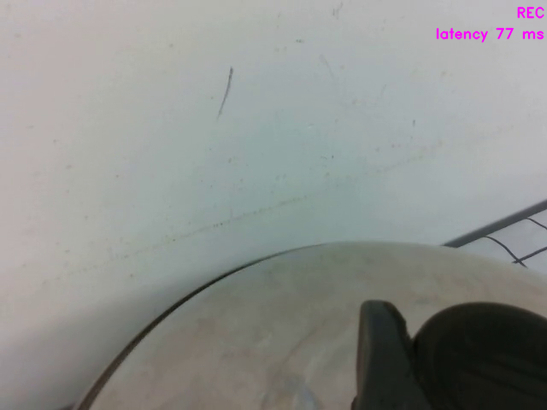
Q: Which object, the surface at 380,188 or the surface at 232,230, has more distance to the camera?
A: The surface at 380,188
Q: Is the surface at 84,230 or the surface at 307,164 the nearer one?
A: The surface at 84,230
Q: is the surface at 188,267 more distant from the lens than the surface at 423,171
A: No
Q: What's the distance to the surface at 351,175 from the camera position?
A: 351 mm
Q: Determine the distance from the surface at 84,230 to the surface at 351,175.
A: 175 mm
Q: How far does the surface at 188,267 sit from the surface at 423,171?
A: 188 mm
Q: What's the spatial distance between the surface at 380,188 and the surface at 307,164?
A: 78 mm
